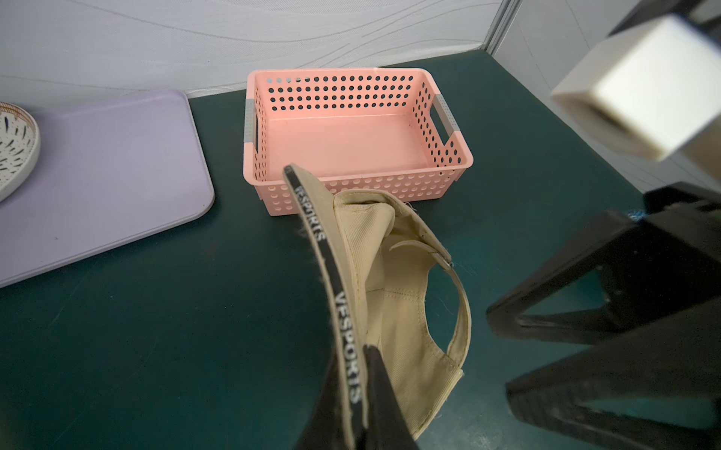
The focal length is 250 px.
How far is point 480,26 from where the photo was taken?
2.093 feet

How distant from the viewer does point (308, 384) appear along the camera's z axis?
0.27 m

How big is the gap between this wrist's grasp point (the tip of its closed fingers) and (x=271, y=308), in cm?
23.4

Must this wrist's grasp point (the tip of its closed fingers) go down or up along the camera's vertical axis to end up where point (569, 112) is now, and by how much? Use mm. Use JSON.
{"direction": "up", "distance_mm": 85}

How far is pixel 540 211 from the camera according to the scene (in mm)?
411

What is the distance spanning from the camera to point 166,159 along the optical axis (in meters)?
0.38

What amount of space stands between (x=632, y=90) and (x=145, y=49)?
22.32 inches

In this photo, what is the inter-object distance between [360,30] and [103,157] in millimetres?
494

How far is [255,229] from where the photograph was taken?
0.35 m

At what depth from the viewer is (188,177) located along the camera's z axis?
0.37 m

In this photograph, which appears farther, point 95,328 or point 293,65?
point 293,65

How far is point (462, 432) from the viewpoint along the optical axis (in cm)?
26.2

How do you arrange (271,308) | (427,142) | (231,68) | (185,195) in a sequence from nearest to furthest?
(271,308) < (185,195) < (427,142) < (231,68)

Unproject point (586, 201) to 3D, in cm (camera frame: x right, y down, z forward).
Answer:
(39.5, -2.6, 43.2)

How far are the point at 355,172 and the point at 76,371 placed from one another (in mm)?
383

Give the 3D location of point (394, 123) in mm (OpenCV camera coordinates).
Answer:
(71, -165, 472)

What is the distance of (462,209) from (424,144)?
5.02 inches

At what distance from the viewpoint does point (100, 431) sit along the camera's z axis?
0.767 feet

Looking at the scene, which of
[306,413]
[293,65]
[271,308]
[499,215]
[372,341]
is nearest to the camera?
[372,341]

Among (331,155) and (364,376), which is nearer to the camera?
(364,376)

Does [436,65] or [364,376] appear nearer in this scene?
[364,376]

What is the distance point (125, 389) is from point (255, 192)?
0.24 meters

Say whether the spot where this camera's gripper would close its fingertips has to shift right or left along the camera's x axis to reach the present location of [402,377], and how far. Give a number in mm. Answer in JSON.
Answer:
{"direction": "right", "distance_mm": 38}

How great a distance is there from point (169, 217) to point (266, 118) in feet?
0.66

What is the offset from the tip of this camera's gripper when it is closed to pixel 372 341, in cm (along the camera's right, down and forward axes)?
(1.4, 4.8, 12.0)

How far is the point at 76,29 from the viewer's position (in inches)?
13.78

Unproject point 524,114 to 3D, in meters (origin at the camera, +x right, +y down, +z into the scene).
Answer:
(0.353, -0.204, 0.533)
